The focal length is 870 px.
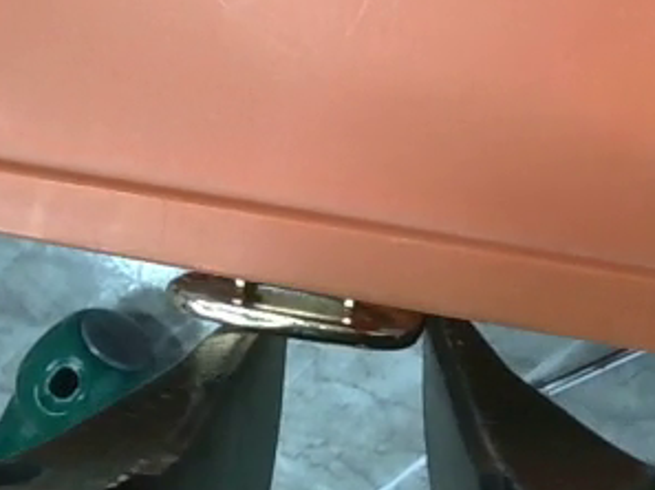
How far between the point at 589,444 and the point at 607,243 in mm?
21

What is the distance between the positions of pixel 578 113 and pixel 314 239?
0.105 ft

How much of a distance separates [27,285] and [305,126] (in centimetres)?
20.1

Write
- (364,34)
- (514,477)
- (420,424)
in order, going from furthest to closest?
(420,424), (364,34), (514,477)

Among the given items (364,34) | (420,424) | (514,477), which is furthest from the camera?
(420,424)

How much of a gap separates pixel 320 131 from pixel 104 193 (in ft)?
0.09

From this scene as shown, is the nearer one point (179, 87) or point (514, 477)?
point (514, 477)

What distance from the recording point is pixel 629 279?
0.293ft

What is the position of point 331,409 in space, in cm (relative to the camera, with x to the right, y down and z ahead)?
(0.2, 4.8, 25.7)

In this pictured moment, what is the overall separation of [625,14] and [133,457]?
66 millimetres

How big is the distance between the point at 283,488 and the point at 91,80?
185 mm

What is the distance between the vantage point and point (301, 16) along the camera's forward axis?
0.10 meters

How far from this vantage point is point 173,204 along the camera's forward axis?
10.2 centimetres

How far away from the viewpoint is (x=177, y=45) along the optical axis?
101 millimetres

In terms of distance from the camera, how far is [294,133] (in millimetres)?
99

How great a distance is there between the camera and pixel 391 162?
9.6 centimetres

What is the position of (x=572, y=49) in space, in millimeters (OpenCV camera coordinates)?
(26, -21, 89)

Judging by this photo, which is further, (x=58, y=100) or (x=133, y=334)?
(x=133, y=334)

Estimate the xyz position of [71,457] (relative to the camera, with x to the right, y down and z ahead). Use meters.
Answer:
(-0.023, 0.019, 0.082)

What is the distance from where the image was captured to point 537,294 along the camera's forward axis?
0.09m

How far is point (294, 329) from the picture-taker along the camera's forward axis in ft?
0.40

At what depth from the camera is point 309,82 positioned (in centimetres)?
9.8
